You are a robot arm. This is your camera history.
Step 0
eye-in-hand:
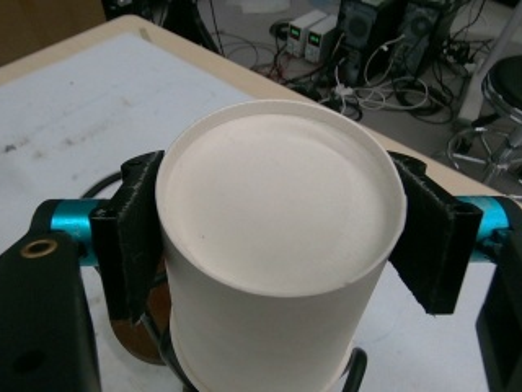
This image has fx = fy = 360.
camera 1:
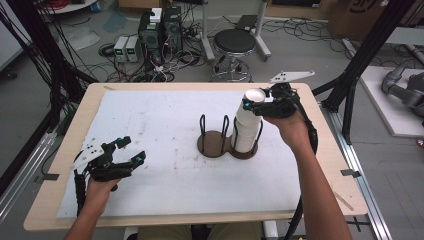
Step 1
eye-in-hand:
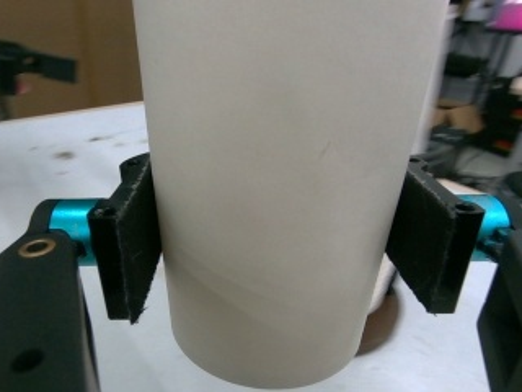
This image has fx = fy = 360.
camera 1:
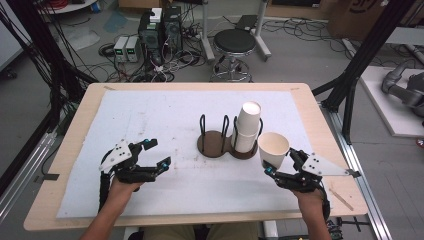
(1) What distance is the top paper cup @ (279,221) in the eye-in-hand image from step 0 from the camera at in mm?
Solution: 86 mm.
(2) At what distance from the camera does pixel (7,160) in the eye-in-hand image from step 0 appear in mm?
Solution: 411 mm.
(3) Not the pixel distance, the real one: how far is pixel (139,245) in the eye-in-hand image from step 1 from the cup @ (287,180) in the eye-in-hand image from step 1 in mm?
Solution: 38 mm.
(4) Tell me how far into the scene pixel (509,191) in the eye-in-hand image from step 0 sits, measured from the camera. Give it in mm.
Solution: 1314 mm.
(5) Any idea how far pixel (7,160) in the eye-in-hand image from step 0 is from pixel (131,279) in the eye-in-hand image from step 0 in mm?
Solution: 437 mm.
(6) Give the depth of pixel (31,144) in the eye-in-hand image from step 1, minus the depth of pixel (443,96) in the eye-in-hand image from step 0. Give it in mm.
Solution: -1201 mm.
